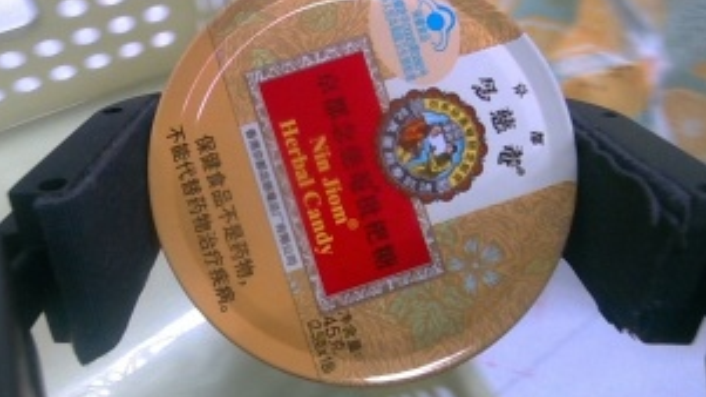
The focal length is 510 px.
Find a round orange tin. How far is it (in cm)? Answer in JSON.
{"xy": [362, 142], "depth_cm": 7.6}
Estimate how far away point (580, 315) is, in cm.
21.8
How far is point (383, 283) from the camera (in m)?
0.07
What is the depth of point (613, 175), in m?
0.08
